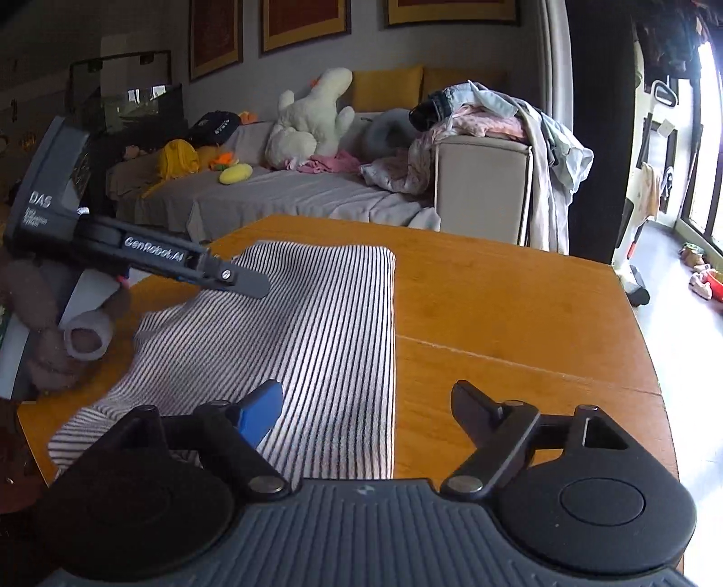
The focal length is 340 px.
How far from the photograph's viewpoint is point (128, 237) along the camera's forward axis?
5.52 inches

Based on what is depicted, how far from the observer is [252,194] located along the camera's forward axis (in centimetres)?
119.2

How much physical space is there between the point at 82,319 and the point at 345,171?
1250 millimetres

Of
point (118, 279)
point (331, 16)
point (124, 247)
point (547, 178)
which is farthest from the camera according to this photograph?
point (331, 16)

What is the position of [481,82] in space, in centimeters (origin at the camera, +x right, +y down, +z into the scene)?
(51.9, -100.6, 121.4)

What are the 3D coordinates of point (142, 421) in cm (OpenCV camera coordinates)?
(-5.8, 3.0, 7.0)

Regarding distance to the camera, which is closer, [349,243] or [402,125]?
[349,243]

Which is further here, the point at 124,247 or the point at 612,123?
the point at 612,123

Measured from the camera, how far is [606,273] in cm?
36.7

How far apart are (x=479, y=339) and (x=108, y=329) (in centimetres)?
27.4

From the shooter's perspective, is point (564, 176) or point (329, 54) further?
point (329, 54)

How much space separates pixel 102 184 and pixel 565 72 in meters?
2.765

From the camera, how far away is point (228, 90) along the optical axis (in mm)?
1930

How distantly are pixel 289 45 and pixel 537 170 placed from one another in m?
1.762

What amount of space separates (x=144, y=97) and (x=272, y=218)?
2734 millimetres

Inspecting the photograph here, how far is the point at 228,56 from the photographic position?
1.786 meters

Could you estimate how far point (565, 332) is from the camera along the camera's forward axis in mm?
269

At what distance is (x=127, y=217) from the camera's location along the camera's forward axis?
5.785 ft

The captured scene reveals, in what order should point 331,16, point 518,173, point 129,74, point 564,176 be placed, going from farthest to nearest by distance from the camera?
point 129,74 → point 331,16 → point 564,176 → point 518,173

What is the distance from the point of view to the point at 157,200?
1.476 metres

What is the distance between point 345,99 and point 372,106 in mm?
171

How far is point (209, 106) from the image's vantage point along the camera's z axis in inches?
81.66

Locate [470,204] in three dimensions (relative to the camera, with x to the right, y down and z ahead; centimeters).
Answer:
(26.0, -25.3, 78.5)
